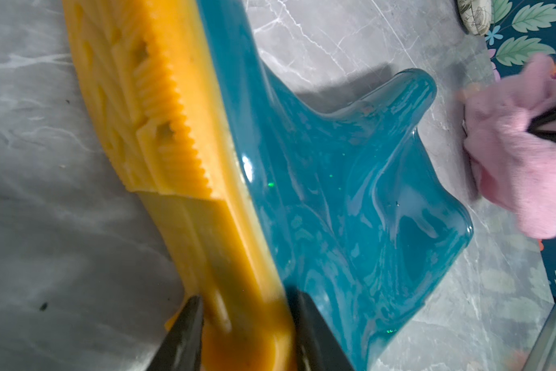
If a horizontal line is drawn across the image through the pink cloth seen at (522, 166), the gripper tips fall below it.
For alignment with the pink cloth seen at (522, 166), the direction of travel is right.
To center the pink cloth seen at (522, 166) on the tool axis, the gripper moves 273 mm to the right and 47 mm down.
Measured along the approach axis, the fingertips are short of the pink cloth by 176 mm.
